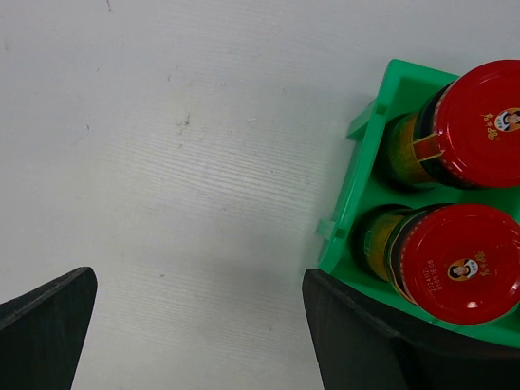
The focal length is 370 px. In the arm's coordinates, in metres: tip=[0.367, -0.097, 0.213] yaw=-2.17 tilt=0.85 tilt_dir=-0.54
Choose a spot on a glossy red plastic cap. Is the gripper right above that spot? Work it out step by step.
Glossy red plastic cap: pixel (476, 119)
Where the gripper would land: (221, 243)
Gap right in the picture ≈ 0.139 m
Gap up in the picture ≈ 0.075 m
Picture right, in the arm's axes = (cos(yaw), sin(yaw)) = (cos(-2.17), sin(-2.17)) = (-0.564, -0.826)
Picture up, in the arm's axes = (-sin(yaw), cos(yaw)) = (0.826, -0.564)
Move = gap right × picture right + gap up × picture up = 0.139 × (-0.564, -0.826) + 0.075 × (0.826, -0.564) = (-0.016, -0.157) m
New position = tip + move = (0.367, -0.097) + (-0.016, -0.157) = (0.351, -0.254) m
Distance to move = √((-0.016)² + (-0.157)²) = 0.158 m
Lined up (within 0.02 m)? 0.158 ≥ 0.02, so no
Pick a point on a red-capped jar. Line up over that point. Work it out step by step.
Red-capped jar: pixel (449, 256)
Where the gripper would land: (221, 243)
Gap right in the picture ≈ 0.127 m
Gap up in the picture ≈ 0.003 m
Picture right, in the arm's axes = (cos(yaw), sin(yaw)) = (cos(-2.17), sin(-2.17)) = (-0.564, -0.826)
Picture up, in the arm's axes = (-sin(yaw), cos(yaw)) = (0.826, -0.564)
Move = gap right × picture right + gap up × picture up = 0.127 × (-0.564, -0.826) + 0.003 × (0.826, -0.564) = (-0.069, -0.107) m
New position = tip + move = (0.367, -0.097) + (-0.069, -0.107) = (0.298, -0.204) m
Distance to move = √((-0.069)² + (-0.107)²) = 0.127 m
Lined up before the move (within 0.02 m)? 0.127 ≥ 0.02, so no
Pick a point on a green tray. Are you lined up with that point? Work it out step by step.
Green tray: pixel (409, 84)
Where the gripper would land: (221, 243)
Gap right in the picture ≈ 0.133 m
Gap up in the picture ≈ 0.116 m
Picture right, in the arm's axes = (cos(yaw), sin(yaw)) = (cos(-2.17), sin(-2.17)) = (-0.564, -0.826)
Picture up, in the arm's axes = (-sin(yaw), cos(yaw)) = (0.826, -0.564)
Move = gap right × picture right + gap up × picture up = 0.133 × (-0.564, -0.826) + 0.116 × (0.826, -0.564) = (0.021, -0.175) m
New position = tip + move = (0.367, -0.097) + (0.021, -0.175) = (0.388, -0.272) m
Distance to move = √(0.021² + (-0.175)²) = 0.176 m
Lined up (within 0.02 m)? 0.176 ≥ 0.02, so no
